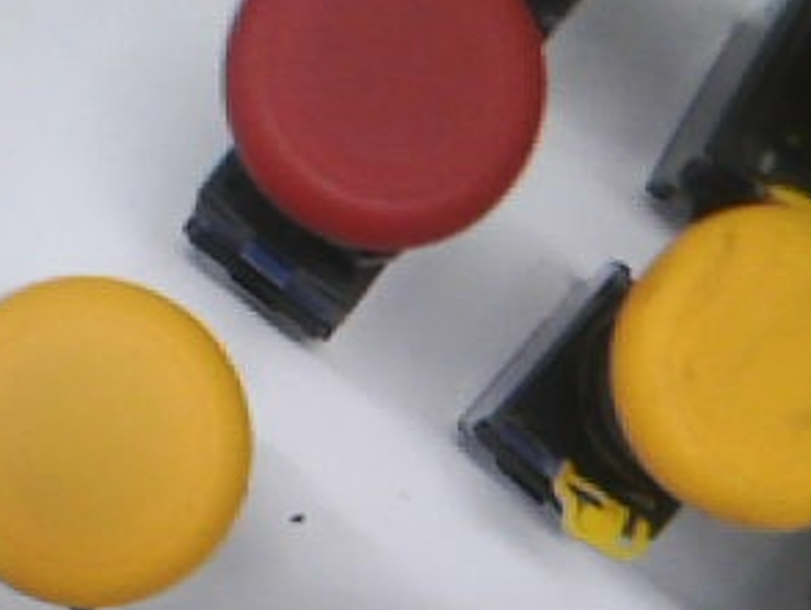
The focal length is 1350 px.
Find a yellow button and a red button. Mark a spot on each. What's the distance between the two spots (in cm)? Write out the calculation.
Yellow button: pixel (84, 431), depth ≈ 15.5 cm
Red button: pixel (384, 81), depth ≈ 15.8 cm
Difference in the image plane ≈ 5.4 cm
Depth difference = 15.8 - 15.5 = 0.3 cm
Distance = √(difference in the image plane² + depth difference²) = √(5.4² + 0.3²) = 5.4 cm
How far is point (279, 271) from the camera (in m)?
0.203
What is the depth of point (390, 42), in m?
0.158
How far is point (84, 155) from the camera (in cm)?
23.1
